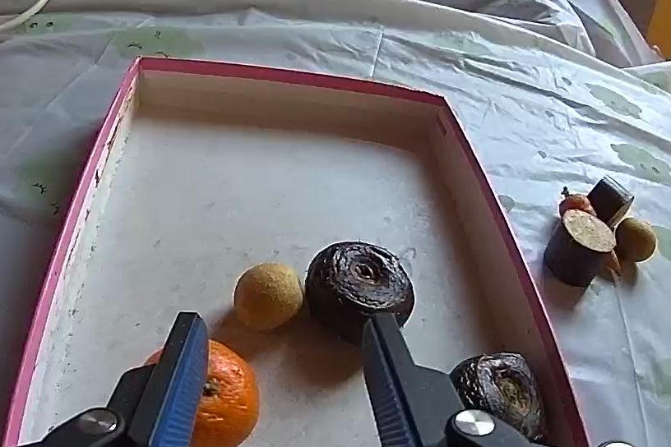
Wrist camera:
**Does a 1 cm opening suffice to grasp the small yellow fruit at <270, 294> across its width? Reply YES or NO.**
NO

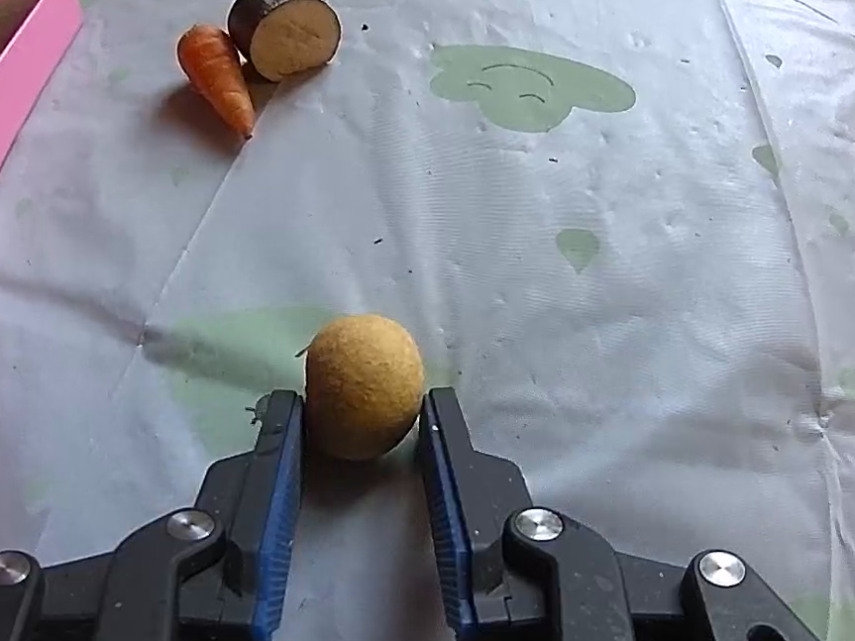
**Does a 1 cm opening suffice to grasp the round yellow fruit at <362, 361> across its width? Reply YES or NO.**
NO

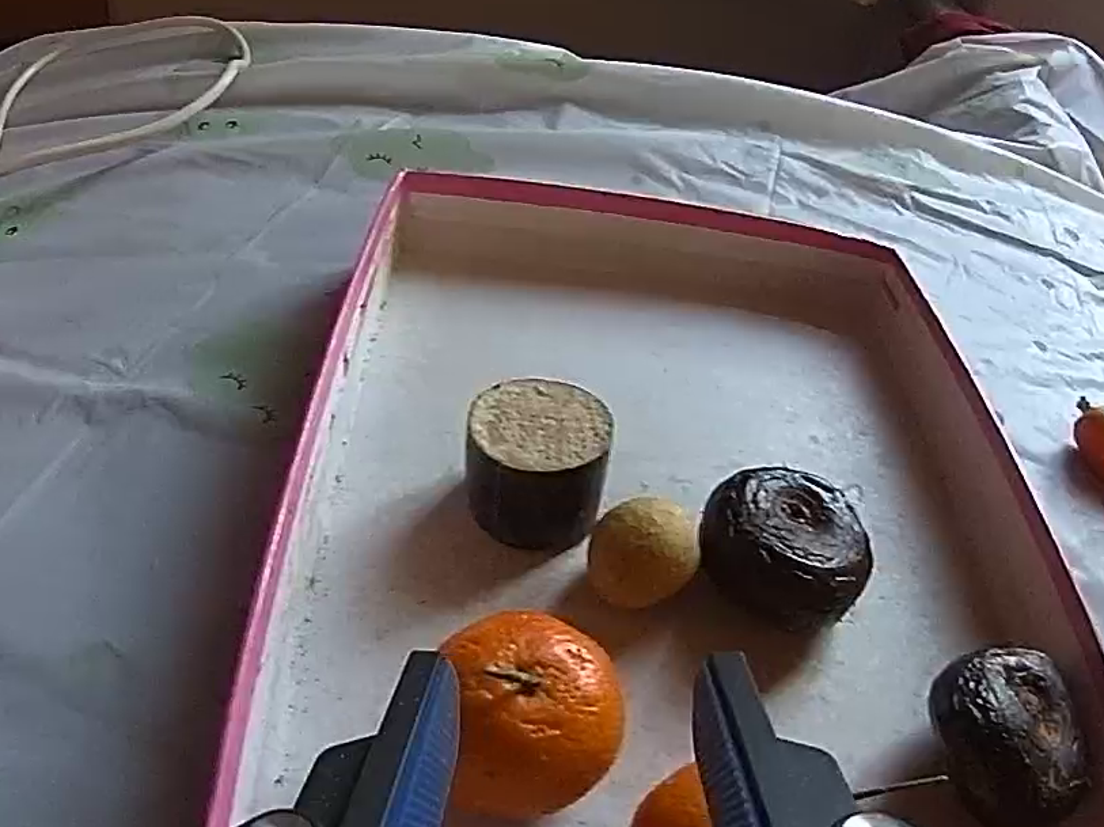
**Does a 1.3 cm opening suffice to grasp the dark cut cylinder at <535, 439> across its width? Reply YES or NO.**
NO

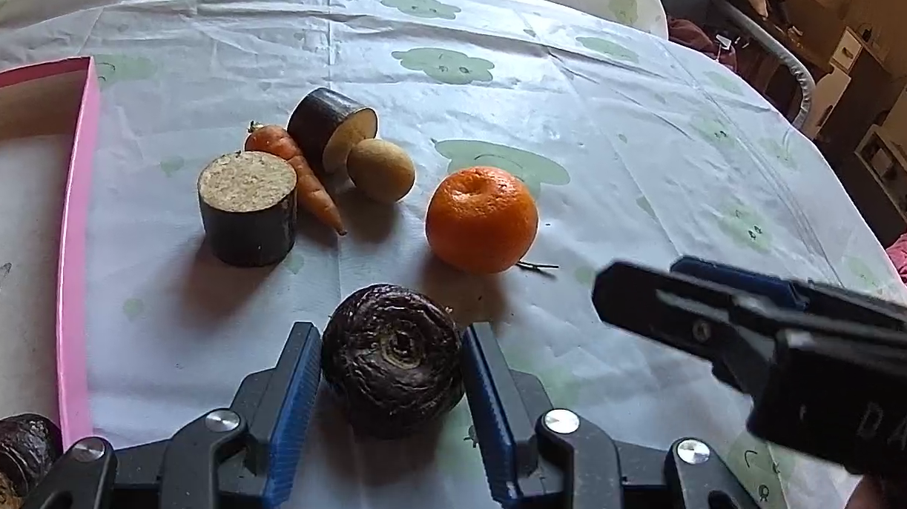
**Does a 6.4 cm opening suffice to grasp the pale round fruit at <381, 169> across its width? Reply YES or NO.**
YES

